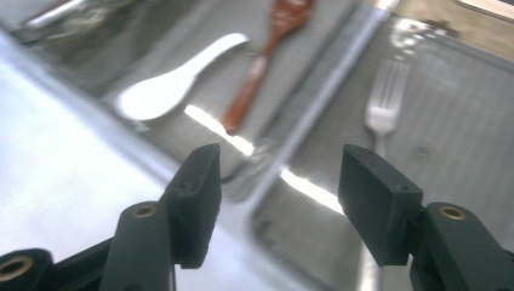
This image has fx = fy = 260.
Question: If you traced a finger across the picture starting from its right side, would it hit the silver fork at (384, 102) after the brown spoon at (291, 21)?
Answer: no

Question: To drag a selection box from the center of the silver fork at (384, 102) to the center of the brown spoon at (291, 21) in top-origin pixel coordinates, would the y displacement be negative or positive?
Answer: negative

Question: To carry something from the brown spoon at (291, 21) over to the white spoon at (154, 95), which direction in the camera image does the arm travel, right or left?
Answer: left

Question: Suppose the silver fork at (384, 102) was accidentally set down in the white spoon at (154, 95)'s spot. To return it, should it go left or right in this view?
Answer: right

